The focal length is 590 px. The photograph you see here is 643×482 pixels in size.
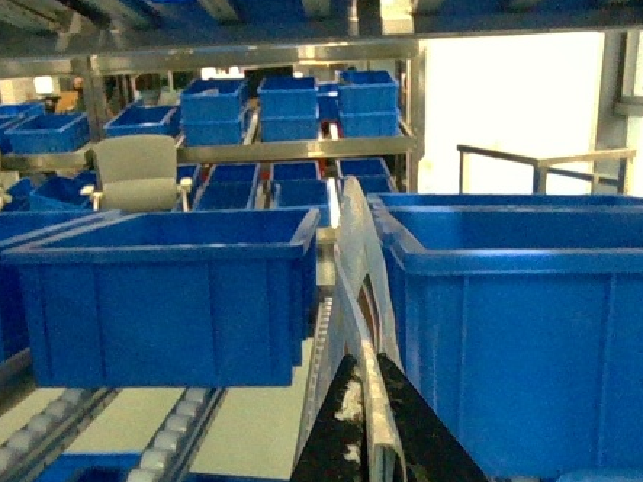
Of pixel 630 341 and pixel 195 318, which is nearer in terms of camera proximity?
pixel 630 341

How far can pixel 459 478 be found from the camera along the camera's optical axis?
0.069m

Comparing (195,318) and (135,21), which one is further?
(135,21)

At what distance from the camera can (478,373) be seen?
16.37 inches

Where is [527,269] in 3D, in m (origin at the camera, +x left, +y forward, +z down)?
(-0.138, 0.396, 0.019)

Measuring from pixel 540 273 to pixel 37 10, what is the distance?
2.752ft

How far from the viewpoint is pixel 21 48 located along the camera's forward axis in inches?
38.03

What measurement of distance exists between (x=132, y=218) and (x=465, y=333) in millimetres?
706

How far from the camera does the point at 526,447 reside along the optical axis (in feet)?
1.395

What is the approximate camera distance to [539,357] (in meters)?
0.413

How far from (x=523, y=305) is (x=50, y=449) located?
0.492 m

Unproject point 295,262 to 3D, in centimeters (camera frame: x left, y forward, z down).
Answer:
(3.0, 66.4, 2.4)

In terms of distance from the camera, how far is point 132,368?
67.8 cm

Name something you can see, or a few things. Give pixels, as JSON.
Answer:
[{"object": "flower gift bag", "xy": [363, 321]}]

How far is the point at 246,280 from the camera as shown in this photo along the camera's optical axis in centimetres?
65.5

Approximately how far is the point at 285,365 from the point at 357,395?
24.03 inches

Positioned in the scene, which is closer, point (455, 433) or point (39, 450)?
point (455, 433)

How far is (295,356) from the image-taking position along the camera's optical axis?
2.288ft
